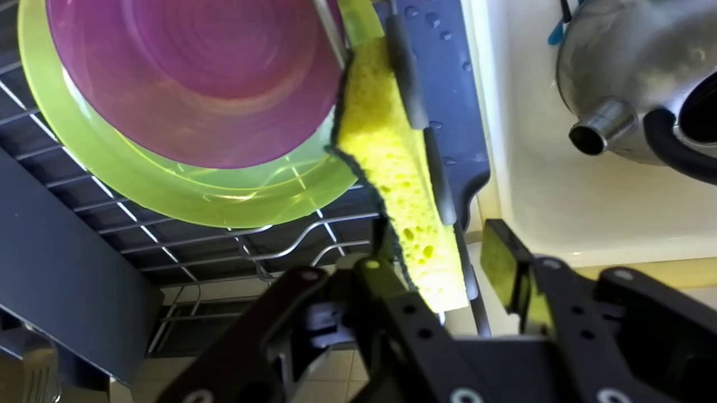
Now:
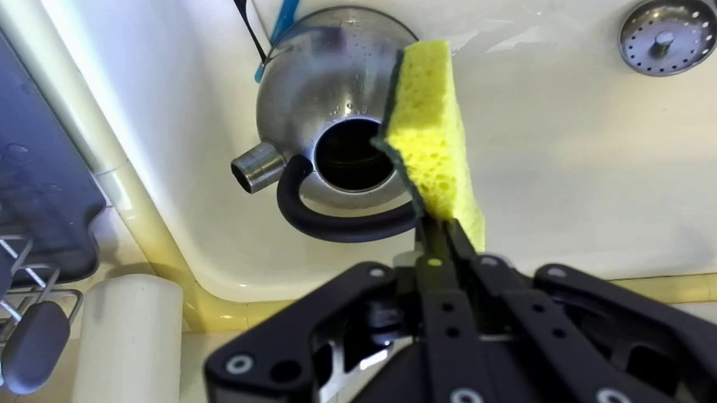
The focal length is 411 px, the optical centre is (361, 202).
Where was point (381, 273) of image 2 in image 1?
on the gripper
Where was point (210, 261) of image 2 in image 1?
[522, 228]
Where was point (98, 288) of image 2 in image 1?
hidden
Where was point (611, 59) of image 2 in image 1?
out of view
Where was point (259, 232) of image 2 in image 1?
[548, 199]
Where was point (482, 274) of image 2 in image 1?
on the gripper
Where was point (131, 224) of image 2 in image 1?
[481, 194]
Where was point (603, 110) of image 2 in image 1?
out of view
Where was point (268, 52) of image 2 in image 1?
[571, 14]
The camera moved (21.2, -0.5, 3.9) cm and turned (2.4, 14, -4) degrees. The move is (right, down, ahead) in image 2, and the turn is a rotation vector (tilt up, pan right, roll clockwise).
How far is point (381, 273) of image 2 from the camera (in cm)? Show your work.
Same point in image 1: it moves with the camera, so can't triangulate
Depth: about 11.9 cm
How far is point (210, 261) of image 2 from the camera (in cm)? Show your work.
Same point in image 1: (522, 228)
Lens distortion: small
With the camera's turn undone = (522, 228) rotated by (-2.4, -14, 4) degrees = (412, 250)
Parallax in x = 412 - 210 = 202 px
Pixels from centre = 412 - 361 = 51 px
Depth = (focal length * move right - pixels from centre * move ahead) / parallax = (411 * 21.2 - 51 * 3.9) / 202 = (8713.2 - 198.9) / 202 = 8514.3 / 202 = 42.1 cm
